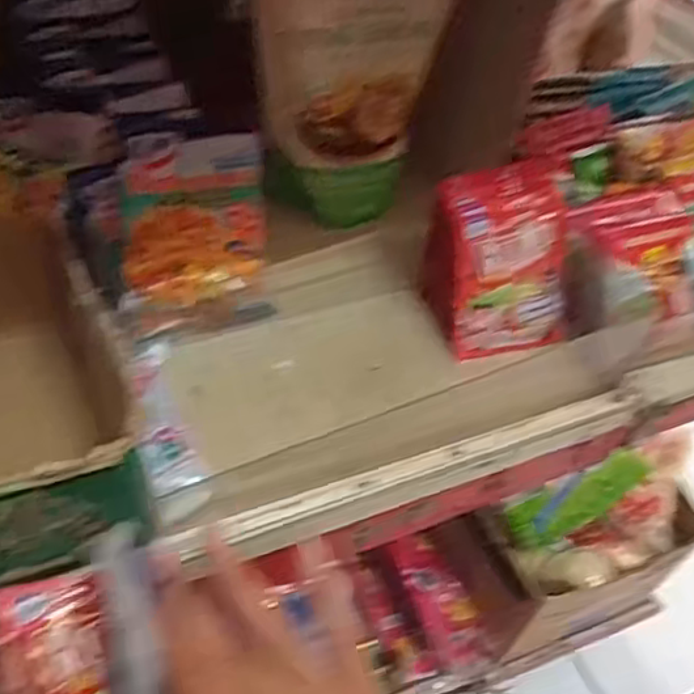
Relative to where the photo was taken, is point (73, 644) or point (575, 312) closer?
point (73, 644)

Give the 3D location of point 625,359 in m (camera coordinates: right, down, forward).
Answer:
(0.168, 0.008, 0.509)

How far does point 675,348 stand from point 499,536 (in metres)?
0.293

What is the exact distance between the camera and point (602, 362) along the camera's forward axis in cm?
51.2

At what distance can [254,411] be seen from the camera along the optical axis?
18.81 inches

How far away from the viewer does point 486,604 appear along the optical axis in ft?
2.632

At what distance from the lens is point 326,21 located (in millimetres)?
514

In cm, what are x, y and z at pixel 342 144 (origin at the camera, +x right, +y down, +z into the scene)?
(-0.4, -13.4, 55.5)

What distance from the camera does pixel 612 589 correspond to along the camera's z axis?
0.848 m

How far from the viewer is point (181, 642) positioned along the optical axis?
300mm

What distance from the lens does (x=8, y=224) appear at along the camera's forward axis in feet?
1.763

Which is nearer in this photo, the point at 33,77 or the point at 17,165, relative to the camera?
the point at 17,165

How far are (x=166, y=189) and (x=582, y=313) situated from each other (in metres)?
0.281

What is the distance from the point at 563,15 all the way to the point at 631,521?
1.502 feet

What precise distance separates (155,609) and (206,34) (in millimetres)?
512

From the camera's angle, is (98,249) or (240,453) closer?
(240,453)

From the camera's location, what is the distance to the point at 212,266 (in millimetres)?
515

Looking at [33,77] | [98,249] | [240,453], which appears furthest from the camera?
[33,77]

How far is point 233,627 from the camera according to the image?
31.4 cm

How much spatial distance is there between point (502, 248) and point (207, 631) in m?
0.308

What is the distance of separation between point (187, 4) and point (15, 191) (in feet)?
0.746

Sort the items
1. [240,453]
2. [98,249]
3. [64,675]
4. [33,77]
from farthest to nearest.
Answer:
[33,77]
[98,249]
[240,453]
[64,675]

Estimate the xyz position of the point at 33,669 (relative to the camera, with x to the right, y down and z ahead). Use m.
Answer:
(-0.117, 0.121, 0.292)
